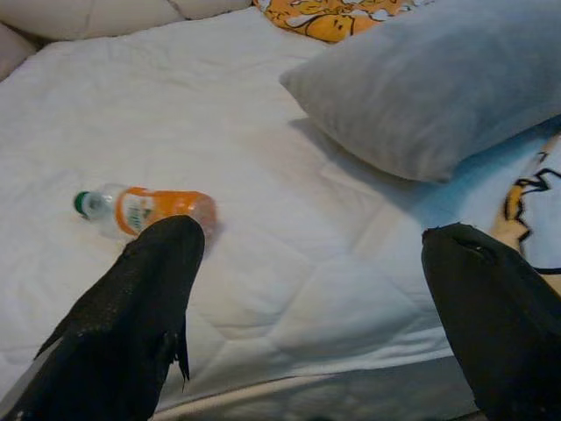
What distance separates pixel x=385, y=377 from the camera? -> 37.4 centimeters.
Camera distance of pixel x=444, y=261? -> 9.1 centimeters.
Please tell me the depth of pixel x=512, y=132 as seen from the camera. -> 37.9 centimeters.
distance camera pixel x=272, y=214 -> 39.7 centimeters.
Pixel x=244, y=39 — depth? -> 92.0 centimeters.
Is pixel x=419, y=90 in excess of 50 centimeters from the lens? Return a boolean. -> False
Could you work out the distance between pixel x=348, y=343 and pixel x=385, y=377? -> 7.5 centimeters.
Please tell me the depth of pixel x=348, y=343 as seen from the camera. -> 33.9 centimeters.
